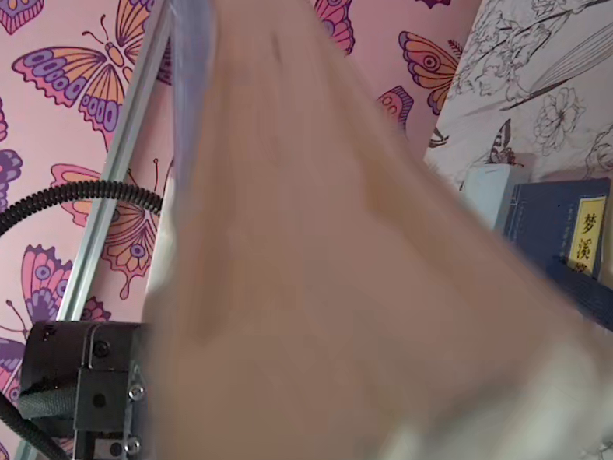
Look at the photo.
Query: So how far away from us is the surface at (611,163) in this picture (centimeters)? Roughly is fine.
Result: Roughly 47 cm from the viewpoint.
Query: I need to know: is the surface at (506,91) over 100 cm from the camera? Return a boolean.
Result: False
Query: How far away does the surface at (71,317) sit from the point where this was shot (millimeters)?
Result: Around 688 mm.
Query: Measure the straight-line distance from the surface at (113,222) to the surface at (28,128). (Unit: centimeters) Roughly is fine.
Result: Looks like 16 cm.
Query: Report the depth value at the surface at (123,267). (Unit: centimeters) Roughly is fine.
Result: 71 cm or so.
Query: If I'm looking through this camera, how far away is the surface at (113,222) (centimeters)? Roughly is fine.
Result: It's about 69 cm away.
